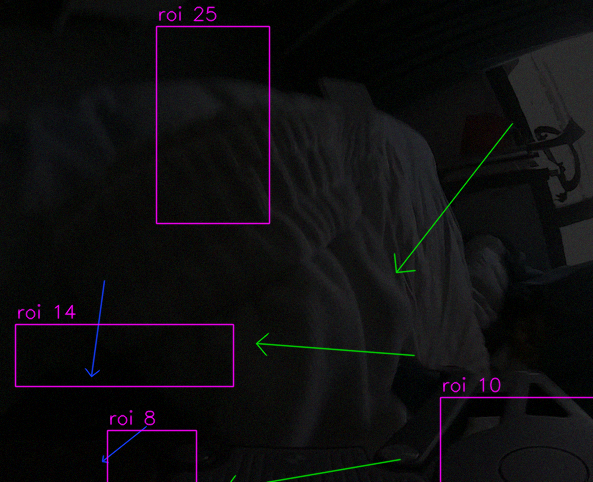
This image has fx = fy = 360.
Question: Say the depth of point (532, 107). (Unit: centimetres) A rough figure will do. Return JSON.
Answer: {"result_cm": 148}

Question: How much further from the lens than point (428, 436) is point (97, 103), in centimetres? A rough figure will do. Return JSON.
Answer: {"result_cm": 8}

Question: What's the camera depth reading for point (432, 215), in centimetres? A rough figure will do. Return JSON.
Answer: {"result_cm": 49}

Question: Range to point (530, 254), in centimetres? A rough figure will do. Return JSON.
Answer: {"result_cm": 148}

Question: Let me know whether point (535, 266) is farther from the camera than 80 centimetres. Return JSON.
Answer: {"result": true}

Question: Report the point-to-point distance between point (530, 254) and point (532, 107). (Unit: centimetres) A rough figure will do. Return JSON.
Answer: {"result_cm": 77}

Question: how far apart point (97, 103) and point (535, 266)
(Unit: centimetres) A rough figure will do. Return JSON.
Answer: {"result_cm": 184}

